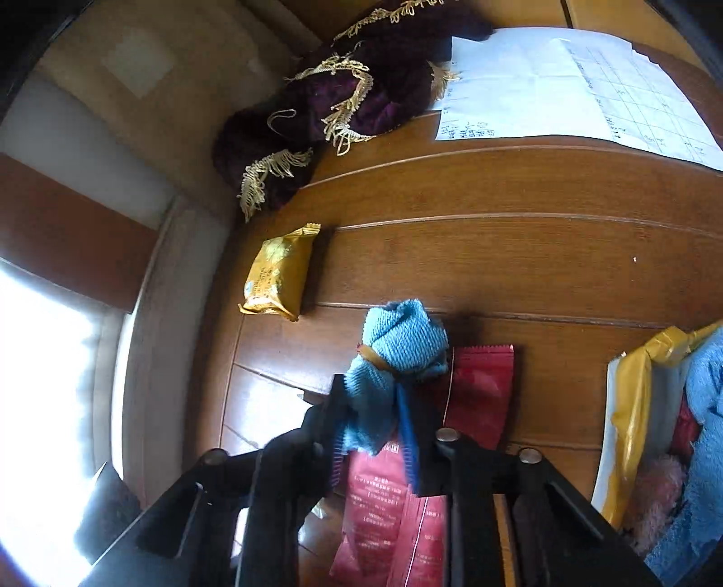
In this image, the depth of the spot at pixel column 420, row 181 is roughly 18.9 centimetres.
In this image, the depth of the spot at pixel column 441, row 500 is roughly 10.4 centimetres.
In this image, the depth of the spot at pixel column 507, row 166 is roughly 15.5 centimetres.
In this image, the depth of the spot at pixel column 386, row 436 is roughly 11.0 centimetres.
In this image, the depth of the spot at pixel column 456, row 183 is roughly 17.2 centimetres.
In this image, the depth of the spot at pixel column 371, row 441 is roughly 10.6 centimetres.
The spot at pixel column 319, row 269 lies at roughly 21.6 centimetres from the camera.
